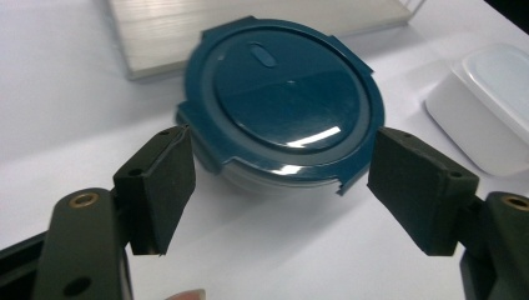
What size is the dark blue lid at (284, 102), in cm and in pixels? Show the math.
True size ≈ 14.1 cm
Opposite edges: (184, 85), (382, 120)
Size in pixels = √((382 - 184)² + (120 - 85)²) = 201 px
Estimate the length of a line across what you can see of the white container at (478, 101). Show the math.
True size ≈ 11.5 cm
Opposite edges: (477, 51), (477, 164)
Size in pixels = 164 - 51 = 113 px
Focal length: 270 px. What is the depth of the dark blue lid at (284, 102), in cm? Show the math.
Distance = focal length × true size / size in pixels = 270 × 14.1 / 201 = 18.9 cm
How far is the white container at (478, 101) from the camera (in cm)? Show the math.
Distance = focal length × true size / size in pixels = 270 × 11.5 / 113 = 27.5 cm
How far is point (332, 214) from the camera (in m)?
0.225
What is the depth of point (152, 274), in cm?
17.6
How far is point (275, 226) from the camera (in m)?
0.210
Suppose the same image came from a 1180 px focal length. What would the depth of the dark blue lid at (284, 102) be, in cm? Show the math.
Distance = focal length × true size / size in pixels = 1180 × 14.1 / 201 = 82.8 cm
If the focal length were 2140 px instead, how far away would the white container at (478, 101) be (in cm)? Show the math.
Distance = focal length × true size / size in pixels = 2140 × 11.5 / 113 = 217.8 cm
